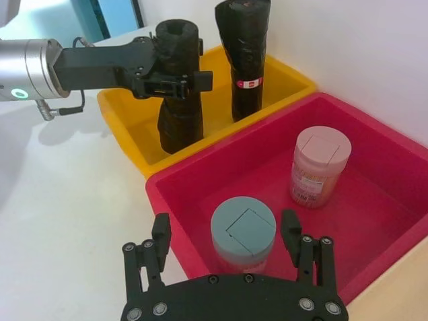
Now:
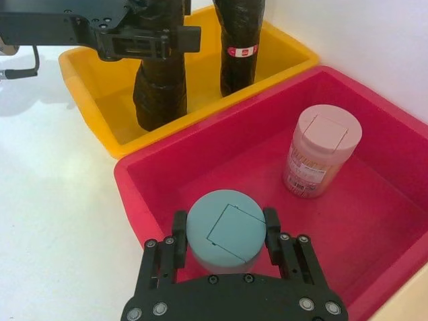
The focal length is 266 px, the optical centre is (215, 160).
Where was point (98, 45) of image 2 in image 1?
[132, 87]
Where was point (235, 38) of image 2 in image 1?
[242, 73]
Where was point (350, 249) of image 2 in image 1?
[350, 250]
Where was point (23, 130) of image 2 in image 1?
[66, 156]
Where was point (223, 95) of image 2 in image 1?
[234, 120]
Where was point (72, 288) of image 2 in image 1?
[111, 286]
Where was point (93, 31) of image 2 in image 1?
[130, 77]
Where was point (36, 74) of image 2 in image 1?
[81, 110]
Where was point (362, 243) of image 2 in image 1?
[361, 245]
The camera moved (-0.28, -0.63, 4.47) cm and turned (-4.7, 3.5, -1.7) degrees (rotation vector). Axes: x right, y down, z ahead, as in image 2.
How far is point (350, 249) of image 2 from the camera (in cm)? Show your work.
In image 1: (350, 250)
Lens distortion: small
With the camera's turn undone = (350, 250) rotated by (4.7, -3.5, 1.7) degrees = (325, 228)
Parallax in x = 325 - 350 = -25 px
Pixels from centre = 325 - 215 = 110 px
Depth = (focal length * move right - pixels from centre * move ahead) / parallax = (266 * (-0.28) - 110 * 4.47) / (-25) = (-74.48 - 491.7) / (-25) = -566.18 / (-25) = 22.6 cm
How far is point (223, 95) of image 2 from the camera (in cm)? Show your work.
In image 1: (234, 120)
Lens distortion: small
With the camera's turn undone = (234, 120) rotated by (4.7, -3.5, 1.7) degrees = (219, 98)
Parallax in x = 219 - 223 = -4 px, too small to triangulate
Depth ≈ 33.9 cm
